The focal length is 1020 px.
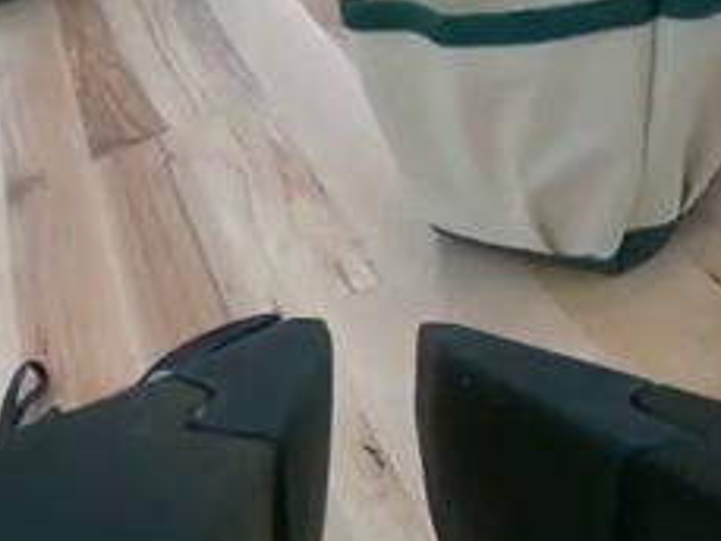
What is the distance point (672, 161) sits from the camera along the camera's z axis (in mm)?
307

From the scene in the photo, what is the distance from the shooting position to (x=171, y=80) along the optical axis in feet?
1.693

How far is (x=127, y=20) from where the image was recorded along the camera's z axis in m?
0.588

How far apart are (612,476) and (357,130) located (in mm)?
380

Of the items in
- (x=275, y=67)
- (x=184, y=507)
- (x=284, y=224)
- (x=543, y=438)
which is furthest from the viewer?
(x=275, y=67)

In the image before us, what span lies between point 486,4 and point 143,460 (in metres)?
0.238

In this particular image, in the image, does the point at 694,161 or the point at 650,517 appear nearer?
the point at 650,517

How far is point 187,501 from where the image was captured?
5.1cm

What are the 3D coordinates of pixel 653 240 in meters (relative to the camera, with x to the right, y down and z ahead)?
(0.092, -0.010, 0.332)

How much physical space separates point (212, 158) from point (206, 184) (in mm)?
19

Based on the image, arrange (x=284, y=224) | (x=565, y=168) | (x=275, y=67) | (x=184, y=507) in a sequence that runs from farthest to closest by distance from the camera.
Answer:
(x=275, y=67), (x=284, y=224), (x=565, y=168), (x=184, y=507)

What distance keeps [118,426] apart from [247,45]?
0.479 meters

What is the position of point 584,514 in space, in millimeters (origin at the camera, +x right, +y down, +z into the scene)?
(15, 16, 71)

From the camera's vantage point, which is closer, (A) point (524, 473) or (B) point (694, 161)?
(A) point (524, 473)

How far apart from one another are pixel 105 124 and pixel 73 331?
0.155m

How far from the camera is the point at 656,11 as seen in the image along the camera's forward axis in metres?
0.267

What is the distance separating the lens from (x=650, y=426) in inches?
2.72

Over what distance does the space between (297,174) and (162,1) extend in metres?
0.235

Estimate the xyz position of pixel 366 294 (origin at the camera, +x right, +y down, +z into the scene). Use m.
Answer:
(0.001, 0.008, 0.356)

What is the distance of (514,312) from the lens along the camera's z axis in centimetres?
33.3

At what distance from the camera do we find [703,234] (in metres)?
0.340

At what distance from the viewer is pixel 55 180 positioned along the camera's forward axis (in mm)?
465

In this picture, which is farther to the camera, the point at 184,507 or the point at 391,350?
the point at 391,350
